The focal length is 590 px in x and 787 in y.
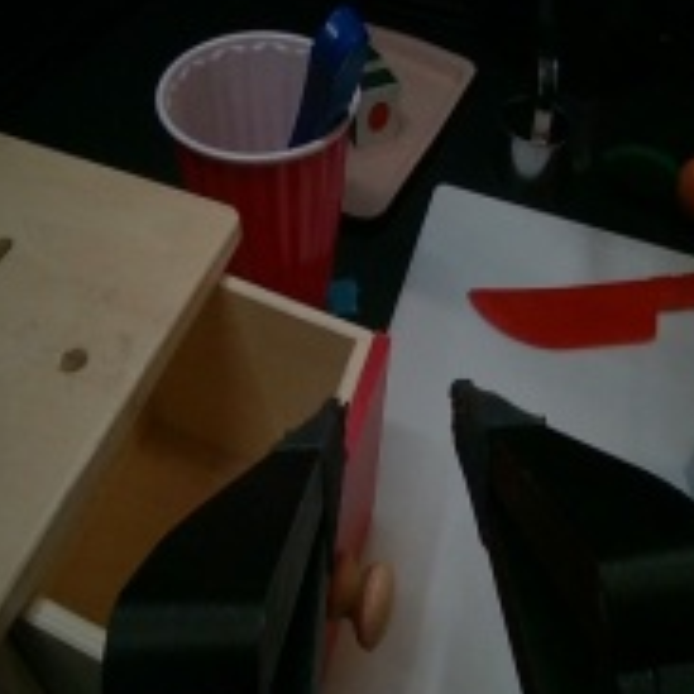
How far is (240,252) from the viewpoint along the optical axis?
0.974 ft

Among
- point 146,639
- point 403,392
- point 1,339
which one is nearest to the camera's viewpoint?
point 146,639

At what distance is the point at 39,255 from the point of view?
8.79 inches

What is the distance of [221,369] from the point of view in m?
0.260

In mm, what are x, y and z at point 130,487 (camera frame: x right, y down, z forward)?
(-103, 50, 290)

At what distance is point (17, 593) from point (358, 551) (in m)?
0.142

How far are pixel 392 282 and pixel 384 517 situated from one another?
134 millimetres

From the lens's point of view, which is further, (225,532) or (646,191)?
(646,191)

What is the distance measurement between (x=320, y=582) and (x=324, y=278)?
0.226 metres

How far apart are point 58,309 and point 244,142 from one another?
167 mm

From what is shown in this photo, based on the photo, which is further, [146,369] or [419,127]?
[419,127]

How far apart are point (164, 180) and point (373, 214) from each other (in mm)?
163

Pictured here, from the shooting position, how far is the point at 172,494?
0.942 feet

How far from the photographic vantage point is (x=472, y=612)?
0.860 ft

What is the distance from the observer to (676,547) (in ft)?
0.234

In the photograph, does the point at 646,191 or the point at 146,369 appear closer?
the point at 146,369

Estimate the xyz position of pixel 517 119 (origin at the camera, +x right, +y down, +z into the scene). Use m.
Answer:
(0.131, -0.131, 0.438)

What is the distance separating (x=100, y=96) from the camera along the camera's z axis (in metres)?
0.520

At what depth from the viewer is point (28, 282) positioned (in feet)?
0.708

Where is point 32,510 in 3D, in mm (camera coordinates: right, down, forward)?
(-86, 33, 166)

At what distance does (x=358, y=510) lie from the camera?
23.7cm

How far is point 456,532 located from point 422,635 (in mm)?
43

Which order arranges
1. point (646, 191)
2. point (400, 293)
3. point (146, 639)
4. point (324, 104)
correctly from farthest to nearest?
point (646, 191) > point (400, 293) > point (324, 104) > point (146, 639)
